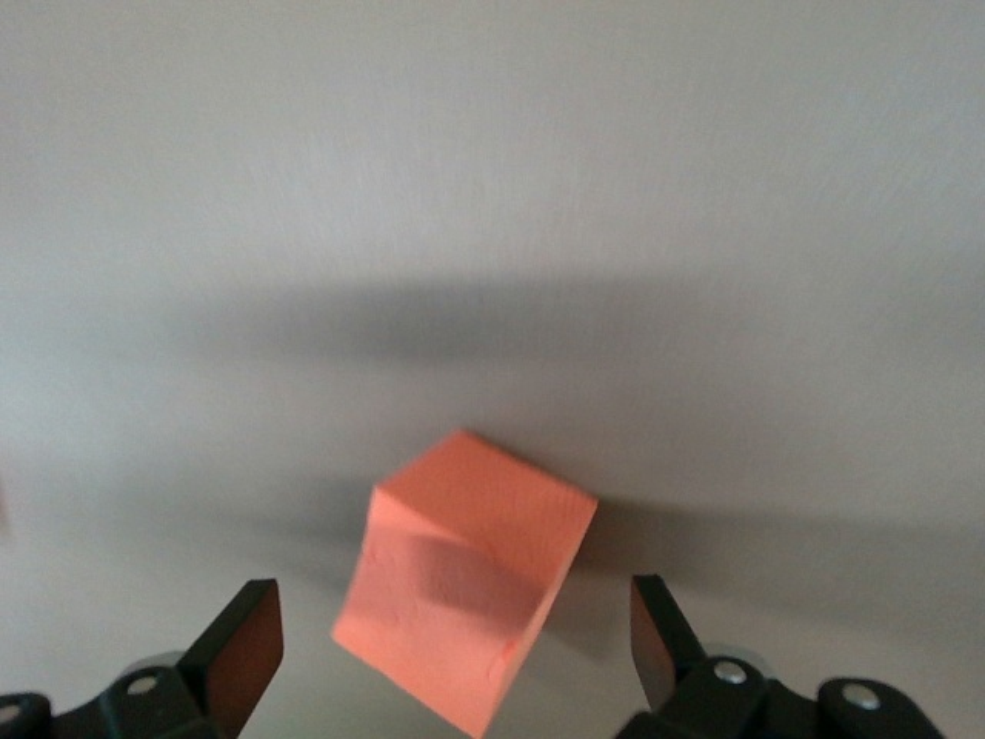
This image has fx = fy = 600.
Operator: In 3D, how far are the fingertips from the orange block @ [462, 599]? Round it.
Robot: ~1 centimetre
